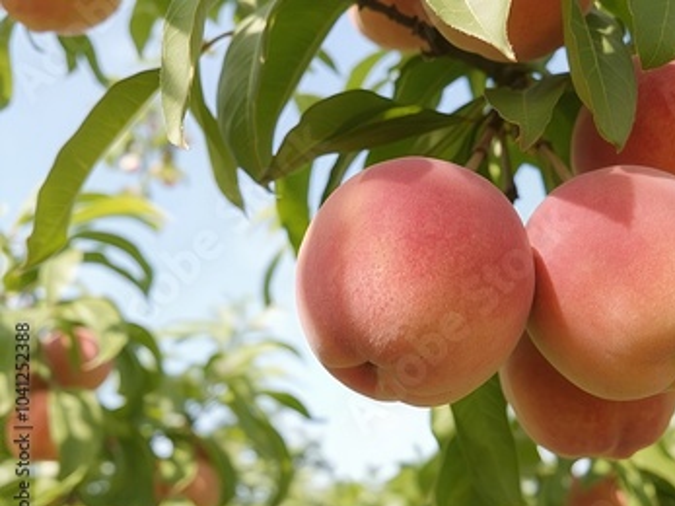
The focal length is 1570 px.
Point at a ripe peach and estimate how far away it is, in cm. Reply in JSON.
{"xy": [415, 281], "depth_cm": 47.8}
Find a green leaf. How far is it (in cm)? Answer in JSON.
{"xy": [84, 160], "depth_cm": 59.6}
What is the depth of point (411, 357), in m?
0.48
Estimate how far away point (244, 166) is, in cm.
57.3
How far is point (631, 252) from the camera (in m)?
0.49
